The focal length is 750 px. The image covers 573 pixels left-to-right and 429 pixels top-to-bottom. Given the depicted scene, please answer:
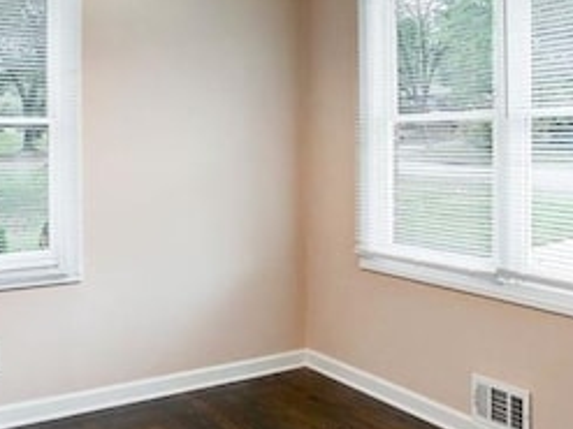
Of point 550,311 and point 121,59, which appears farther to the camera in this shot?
point 121,59

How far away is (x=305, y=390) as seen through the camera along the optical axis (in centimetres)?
414

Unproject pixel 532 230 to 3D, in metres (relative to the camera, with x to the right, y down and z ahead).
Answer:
(1.02, 0.06, 3.12)

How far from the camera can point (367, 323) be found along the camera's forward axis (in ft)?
13.4

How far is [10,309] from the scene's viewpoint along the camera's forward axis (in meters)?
3.60

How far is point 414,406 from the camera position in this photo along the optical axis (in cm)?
377

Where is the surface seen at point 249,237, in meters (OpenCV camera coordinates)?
(-0.22, 0.13, 4.34)

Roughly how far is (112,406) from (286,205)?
4.91 feet

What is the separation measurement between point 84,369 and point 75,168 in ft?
3.36

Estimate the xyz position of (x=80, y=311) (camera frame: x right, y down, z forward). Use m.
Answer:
(-1.04, 0.49, 3.79)

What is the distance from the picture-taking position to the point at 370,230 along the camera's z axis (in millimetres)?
4032

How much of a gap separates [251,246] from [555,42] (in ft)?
6.81

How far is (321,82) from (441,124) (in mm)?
999

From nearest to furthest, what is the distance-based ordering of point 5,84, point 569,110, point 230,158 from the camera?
point 569,110 → point 5,84 → point 230,158

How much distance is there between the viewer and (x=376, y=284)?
4007 mm

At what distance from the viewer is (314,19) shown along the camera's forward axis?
14.4 feet

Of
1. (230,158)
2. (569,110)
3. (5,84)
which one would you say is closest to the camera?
(569,110)

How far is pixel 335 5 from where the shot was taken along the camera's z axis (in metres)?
4.21

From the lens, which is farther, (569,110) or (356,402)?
(356,402)

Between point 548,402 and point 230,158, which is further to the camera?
point 230,158

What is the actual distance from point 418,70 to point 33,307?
222 centimetres

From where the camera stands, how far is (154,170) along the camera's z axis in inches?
157

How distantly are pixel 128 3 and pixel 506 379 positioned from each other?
2.58m
